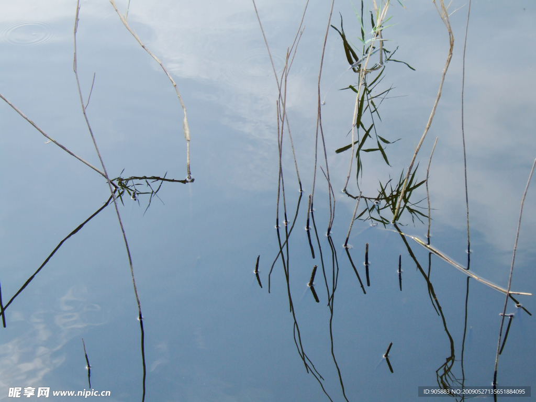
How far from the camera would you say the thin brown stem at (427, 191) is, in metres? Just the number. 1.488
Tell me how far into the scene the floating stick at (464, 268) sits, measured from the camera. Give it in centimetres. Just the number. 148.7
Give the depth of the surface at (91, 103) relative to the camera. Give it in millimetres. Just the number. 1971
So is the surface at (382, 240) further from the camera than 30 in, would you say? Yes.
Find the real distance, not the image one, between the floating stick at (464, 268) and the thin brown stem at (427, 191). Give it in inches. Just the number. 9.6
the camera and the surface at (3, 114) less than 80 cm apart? No.
